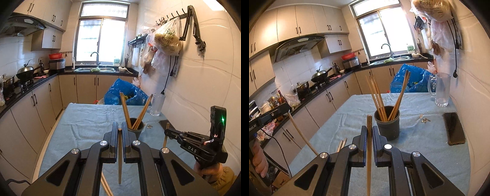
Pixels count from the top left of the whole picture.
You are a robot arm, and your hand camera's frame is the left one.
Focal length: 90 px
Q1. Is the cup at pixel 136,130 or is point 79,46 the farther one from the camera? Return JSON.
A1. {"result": "point 79,46"}

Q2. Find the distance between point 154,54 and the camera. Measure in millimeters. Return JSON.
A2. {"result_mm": 893}

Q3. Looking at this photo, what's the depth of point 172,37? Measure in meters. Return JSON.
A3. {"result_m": 0.475}

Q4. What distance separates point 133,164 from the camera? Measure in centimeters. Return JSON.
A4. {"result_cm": 29.4}

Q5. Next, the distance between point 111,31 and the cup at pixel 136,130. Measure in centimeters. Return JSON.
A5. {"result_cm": 214.6}

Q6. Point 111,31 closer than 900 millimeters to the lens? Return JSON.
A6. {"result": false}

